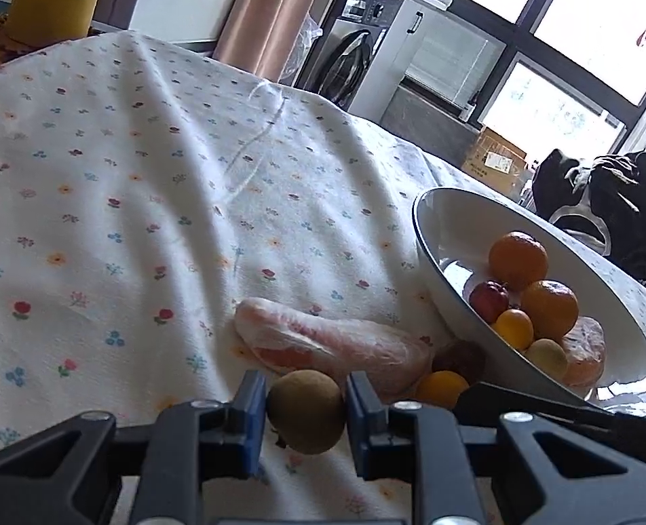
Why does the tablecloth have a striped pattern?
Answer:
It isn't striped; it has small flowers.
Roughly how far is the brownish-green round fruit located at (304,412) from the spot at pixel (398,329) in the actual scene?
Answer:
about 13.2 cm
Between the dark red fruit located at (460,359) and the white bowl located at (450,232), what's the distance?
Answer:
about 12.6 cm
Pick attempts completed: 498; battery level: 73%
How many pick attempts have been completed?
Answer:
498 pick attempts have been completed.
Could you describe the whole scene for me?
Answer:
A gripper reaches over a table covered with a white flowered cloth, where a white bowl of assorted fruit sits on the right. A long, pale pink item wrapped in plastic lies on the cloth near the bowl. Behind the table are large windows, a front-loading machine with a round door and a cardboard box.
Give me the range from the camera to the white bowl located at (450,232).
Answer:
about 33.6 cm
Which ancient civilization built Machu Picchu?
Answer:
Machu Picchu was built by the Inca.
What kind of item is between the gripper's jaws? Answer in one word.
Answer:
Fruit
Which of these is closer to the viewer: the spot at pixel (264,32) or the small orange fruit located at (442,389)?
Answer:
the small orange fruit located at (442,389)
